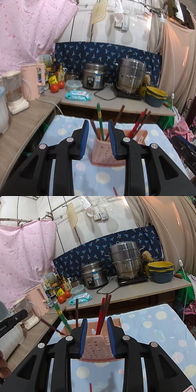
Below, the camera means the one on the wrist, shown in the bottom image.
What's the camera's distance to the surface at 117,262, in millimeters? 754 mm
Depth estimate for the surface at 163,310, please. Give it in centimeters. 40.1 cm
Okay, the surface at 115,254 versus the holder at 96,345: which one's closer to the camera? the holder at 96,345
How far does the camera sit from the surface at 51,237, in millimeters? 1054 mm
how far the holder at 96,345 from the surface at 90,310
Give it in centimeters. 57.9 cm
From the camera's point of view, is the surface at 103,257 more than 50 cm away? yes
